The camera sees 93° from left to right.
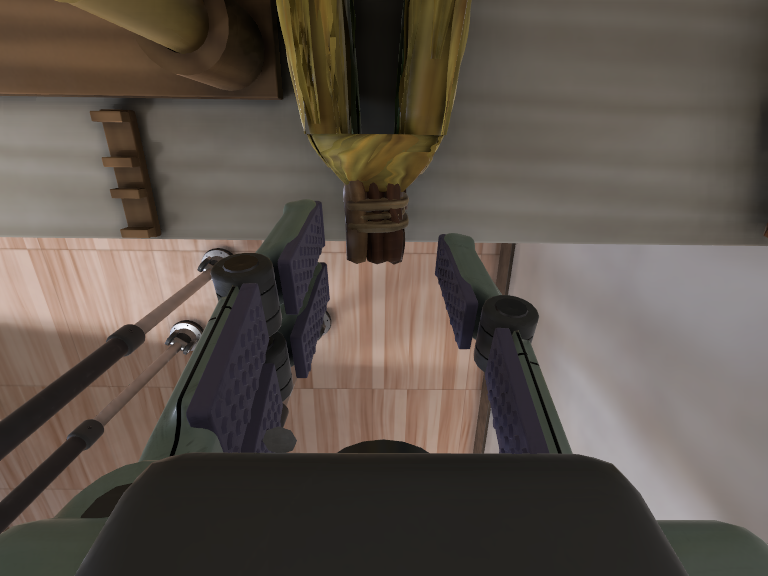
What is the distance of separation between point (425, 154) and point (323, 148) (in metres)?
0.037

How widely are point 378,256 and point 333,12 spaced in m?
0.080

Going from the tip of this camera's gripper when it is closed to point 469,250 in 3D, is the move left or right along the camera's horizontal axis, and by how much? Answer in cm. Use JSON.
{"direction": "right", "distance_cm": 3.2}

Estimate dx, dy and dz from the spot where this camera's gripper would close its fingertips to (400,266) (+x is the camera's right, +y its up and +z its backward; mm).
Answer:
(47, 55, -877)

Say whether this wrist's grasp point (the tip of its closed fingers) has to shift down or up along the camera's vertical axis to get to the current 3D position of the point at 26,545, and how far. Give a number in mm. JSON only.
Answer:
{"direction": "down", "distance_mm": 30}

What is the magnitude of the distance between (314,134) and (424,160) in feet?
0.133

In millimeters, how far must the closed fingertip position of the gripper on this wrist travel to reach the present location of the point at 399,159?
42

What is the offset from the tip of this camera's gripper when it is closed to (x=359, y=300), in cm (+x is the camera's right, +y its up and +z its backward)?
(-7.0, -4.0, -91.4)

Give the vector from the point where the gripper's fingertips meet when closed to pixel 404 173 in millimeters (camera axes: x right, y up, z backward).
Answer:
(8, 38, -1)

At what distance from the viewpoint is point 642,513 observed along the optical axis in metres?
0.020

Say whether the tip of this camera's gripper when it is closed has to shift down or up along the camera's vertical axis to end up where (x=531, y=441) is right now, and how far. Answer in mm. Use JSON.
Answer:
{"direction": "down", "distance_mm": 32}

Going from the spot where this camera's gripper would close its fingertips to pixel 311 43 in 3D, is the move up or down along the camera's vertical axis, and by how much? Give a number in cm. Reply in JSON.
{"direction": "up", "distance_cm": 6.9}

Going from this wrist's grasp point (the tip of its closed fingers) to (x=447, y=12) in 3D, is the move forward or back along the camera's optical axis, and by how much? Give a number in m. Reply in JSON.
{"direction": "back", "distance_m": 0.027}

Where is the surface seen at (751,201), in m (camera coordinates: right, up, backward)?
(0.219, 0.052, -0.217)

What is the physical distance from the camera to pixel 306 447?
1.250m

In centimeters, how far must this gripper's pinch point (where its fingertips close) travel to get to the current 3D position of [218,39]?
11.0

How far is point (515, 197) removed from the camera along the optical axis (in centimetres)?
21.6

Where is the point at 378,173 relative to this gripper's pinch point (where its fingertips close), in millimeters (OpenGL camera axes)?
(-1, 37, 0)

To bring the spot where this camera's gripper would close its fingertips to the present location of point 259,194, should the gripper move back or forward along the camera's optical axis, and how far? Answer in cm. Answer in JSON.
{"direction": "forward", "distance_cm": 8.2}

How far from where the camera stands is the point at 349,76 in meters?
0.138
